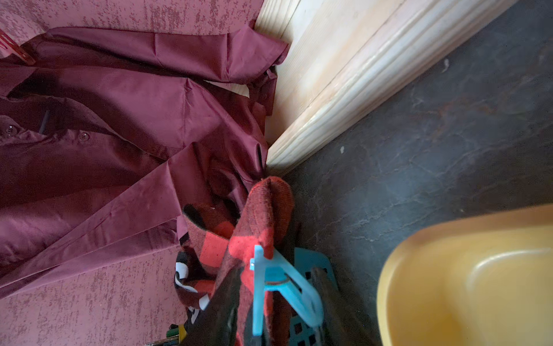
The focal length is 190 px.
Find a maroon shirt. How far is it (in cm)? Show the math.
Position in the image: (125, 141)
Opposite edges: (142, 32), (144, 254)
Apparent span = sqrt((144 - 142)^2 + (254 - 32)^2) = 222 px
Physical span ≈ 34.9 cm
Depth = focal length * physical span / apparent span = 190 * 34.9 / 222 = 29.9 cm
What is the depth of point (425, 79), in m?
0.151
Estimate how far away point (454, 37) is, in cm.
12.7
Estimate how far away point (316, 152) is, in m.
0.257
